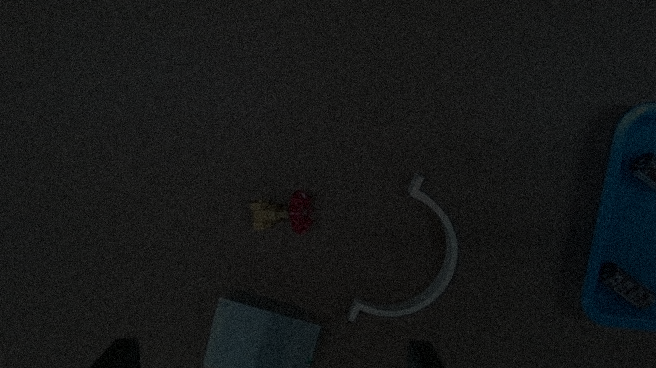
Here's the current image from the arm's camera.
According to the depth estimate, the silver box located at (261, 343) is 56 cm from the camera.
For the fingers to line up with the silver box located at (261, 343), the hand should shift 4 cm left.
